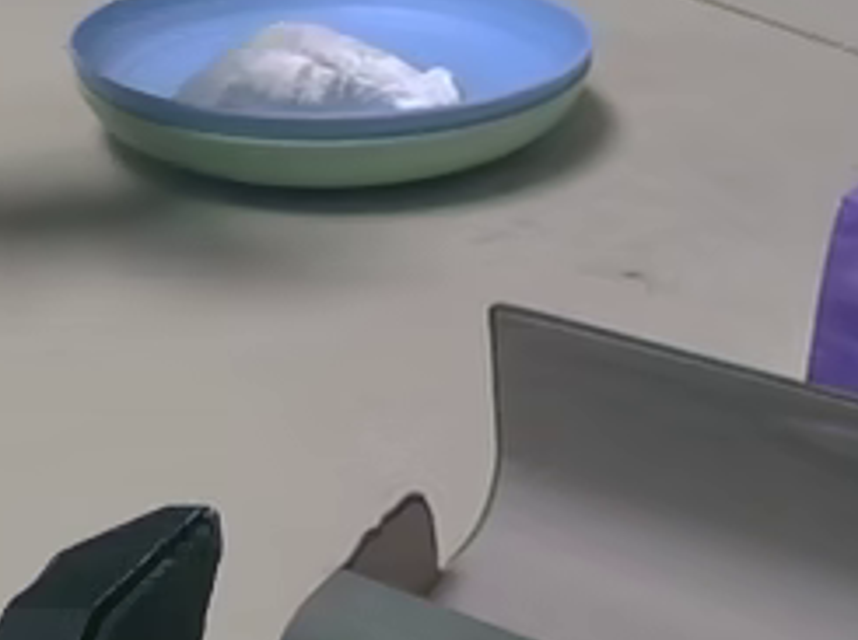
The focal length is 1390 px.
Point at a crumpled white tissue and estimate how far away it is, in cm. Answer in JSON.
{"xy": [323, 68], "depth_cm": 44.7}
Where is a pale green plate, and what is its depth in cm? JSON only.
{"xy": [379, 148], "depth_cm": 43.8}
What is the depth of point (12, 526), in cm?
30.4
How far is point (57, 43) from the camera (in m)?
0.60
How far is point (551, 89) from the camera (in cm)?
46.4
